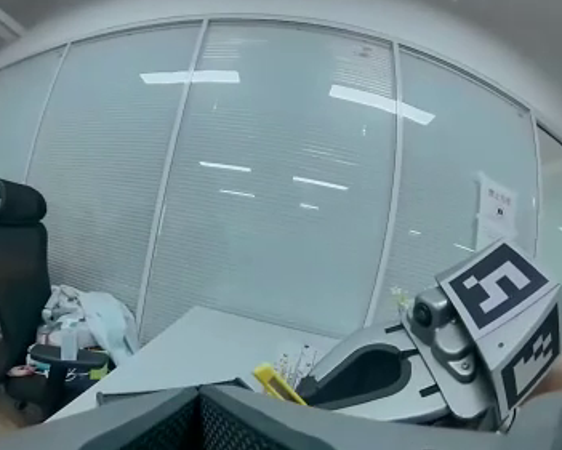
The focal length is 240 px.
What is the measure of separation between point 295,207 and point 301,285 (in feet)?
1.206

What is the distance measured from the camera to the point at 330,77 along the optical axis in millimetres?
1286

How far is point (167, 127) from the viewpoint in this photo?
118.5 cm

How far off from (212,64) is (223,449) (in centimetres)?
159.1

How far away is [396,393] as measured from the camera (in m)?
0.142

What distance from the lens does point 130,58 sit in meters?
1.240

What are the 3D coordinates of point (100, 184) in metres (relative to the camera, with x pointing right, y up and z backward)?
(-0.995, 0.268, -1.120)

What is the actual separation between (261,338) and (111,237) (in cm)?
95.8

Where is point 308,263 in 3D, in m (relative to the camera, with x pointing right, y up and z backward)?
(0.130, -0.176, -1.150)

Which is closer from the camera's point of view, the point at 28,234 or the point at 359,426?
the point at 359,426

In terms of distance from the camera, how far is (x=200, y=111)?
1209mm

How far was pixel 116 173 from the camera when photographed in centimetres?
113.5

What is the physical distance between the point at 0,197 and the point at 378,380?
1.104m

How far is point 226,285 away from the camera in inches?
43.53

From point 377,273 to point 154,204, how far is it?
1.152 m

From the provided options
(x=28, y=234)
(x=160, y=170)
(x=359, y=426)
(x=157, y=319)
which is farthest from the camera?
(x=160, y=170)

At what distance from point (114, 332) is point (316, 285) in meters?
0.944

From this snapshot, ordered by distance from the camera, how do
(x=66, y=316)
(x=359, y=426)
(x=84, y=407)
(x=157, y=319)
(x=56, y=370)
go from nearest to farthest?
(x=359, y=426)
(x=84, y=407)
(x=56, y=370)
(x=66, y=316)
(x=157, y=319)

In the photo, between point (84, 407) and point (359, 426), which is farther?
point (84, 407)

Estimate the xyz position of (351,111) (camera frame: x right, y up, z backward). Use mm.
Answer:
(379, 583, -1266)

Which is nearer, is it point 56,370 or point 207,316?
point 56,370

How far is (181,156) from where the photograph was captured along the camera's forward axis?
3.836 feet

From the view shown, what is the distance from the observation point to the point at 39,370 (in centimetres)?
50.2
